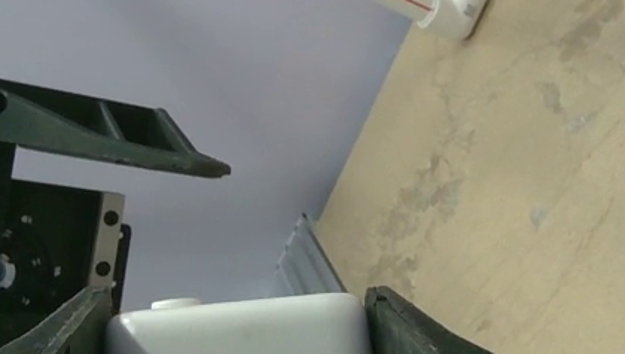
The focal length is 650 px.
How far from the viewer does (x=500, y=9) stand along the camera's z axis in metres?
0.591

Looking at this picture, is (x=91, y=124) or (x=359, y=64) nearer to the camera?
(x=91, y=124)

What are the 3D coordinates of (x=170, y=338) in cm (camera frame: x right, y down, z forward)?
(-2.6, 2.9, 11.6)

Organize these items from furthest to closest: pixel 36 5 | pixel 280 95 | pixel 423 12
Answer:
pixel 280 95 → pixel 36 5 → pixel 423 12

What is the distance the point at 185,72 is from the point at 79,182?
18.4cm

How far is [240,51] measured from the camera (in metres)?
0.740

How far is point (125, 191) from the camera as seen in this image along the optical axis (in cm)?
76.8

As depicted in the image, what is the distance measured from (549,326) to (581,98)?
0.159 m

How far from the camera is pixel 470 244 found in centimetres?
52.3

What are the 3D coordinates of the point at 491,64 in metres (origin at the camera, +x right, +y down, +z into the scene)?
(0.155, -0.098, 0.577)

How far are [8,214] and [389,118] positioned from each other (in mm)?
531

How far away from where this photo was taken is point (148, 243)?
79.6 centimetres

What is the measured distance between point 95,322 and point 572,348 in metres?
0.357

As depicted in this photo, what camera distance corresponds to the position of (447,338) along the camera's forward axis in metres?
0.103

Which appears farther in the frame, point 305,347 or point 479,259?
point 479,259

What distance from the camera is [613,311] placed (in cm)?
38.6

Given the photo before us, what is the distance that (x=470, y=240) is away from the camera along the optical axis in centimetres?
52.4

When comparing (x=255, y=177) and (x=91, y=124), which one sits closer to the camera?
(x=91, y=124)

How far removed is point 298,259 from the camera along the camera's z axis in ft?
2.629

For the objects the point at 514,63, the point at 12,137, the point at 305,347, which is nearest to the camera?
the point at 305,347

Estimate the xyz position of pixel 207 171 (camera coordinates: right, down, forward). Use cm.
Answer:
(-3.0, -0.1, 18.1)

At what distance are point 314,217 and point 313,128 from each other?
0.120 metres

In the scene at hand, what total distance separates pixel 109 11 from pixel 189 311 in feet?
2.108
